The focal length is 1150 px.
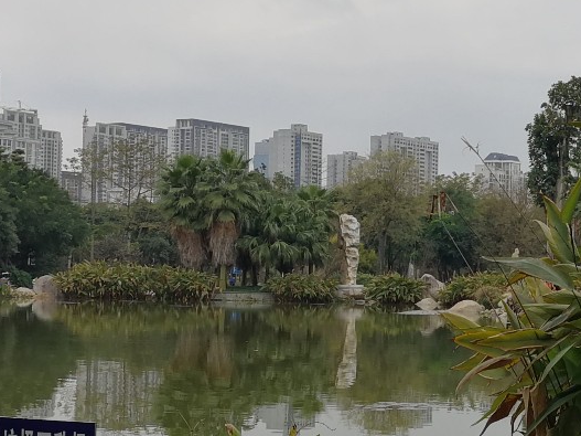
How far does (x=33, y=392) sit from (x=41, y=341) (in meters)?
8.62

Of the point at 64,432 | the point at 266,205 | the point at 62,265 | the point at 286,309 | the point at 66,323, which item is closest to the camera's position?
the point at 64,432

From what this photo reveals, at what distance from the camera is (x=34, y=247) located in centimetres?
6401

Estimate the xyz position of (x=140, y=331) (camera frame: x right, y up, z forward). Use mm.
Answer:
(-3175, -2488, 26287)

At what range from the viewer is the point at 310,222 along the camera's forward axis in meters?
50.1

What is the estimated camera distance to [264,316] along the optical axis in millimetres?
34550

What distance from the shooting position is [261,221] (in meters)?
47.7

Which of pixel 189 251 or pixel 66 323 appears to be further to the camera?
pixel 189 251

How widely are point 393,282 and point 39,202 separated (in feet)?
86.2

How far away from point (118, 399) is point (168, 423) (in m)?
2.12

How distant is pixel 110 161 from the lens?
65.6m

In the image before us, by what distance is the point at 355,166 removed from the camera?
6055 centimetres

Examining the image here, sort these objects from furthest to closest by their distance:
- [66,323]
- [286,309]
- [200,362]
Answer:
1. [286,309]
2. [66,323]
3. [200,362]

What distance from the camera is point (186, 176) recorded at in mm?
46170

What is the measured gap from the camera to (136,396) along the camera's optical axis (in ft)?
45.8

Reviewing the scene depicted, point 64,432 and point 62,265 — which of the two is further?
point 62,265

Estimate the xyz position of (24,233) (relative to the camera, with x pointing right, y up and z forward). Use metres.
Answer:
(-13.10, -0.82, 62.30)

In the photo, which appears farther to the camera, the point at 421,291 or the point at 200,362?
the point at 421,291

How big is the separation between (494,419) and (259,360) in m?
11.9

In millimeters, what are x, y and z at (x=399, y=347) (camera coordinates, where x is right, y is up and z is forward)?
(2102, -2500, 22380)

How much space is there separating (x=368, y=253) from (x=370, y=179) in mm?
6513

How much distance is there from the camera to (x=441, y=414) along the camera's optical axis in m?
12.7

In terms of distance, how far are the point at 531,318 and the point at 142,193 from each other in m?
59.4
